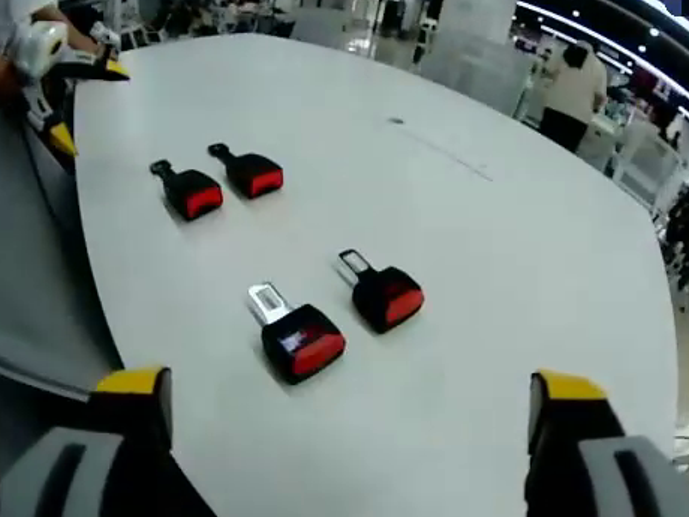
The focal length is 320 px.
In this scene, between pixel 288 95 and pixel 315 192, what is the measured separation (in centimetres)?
41.7

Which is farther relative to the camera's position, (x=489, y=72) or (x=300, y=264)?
(x=489, y=72)

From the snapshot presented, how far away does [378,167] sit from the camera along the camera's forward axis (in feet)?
1.517

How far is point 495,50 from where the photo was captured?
1.021 m

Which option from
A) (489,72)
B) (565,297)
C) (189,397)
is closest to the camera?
(189,397)

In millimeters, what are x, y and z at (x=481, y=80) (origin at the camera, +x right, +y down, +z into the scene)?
(596, -750, 1108)

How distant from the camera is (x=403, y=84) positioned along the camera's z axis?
94.2cm

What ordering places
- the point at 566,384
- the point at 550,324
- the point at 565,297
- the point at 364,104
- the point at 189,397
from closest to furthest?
1. the point at 566,384
2. the point at 189,397
3. the point at 550,324
4. the point at 565,297
5. the point at 364,104

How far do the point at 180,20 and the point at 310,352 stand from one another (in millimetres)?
5658

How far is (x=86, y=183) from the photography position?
0.326 m

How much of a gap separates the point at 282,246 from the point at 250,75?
2.327 feet

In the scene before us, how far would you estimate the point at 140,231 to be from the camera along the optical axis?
287 millimetres

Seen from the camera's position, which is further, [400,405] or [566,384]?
[400,405]

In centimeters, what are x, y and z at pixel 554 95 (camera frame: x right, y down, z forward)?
(173.4, -128.6, 190.4)

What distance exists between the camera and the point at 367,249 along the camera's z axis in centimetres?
32.8

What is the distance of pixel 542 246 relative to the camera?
393 millimetres

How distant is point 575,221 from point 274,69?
914 millimetres

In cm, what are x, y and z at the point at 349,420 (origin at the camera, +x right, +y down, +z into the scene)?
(0.4, 11.4, 20.2)

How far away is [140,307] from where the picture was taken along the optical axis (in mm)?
228

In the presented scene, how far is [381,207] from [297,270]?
0.490 feet

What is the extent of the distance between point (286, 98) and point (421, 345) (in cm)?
61.3

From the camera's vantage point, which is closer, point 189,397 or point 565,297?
point 189,397

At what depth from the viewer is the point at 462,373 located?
24.0 cm
